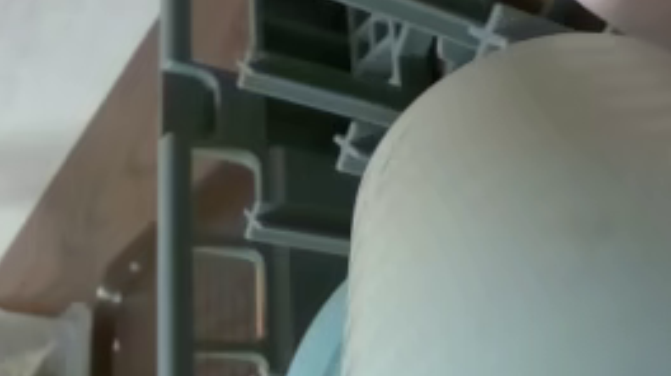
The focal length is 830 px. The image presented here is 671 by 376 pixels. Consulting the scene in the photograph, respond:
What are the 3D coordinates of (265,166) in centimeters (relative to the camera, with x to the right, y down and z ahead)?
(-2.7, -0.8, 32.2)

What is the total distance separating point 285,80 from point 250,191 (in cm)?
6.4

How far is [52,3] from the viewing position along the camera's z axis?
2.163ft

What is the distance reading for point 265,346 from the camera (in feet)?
0.95

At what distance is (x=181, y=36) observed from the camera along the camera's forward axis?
1.073 ft

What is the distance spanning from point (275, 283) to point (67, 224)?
584 millimetres

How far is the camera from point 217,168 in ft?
1.06

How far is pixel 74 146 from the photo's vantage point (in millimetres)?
849

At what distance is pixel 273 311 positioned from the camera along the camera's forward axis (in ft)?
0.97

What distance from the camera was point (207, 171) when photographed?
1.050 ft

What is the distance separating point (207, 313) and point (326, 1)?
154mm

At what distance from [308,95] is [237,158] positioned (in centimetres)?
5.0

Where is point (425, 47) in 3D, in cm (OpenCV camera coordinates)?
(3.6, -5.5, 33.4)

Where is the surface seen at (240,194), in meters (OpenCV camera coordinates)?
(-0.037, 0.003, 0.323)

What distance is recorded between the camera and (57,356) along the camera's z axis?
75.5 centimetres

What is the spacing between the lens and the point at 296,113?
33.9cm
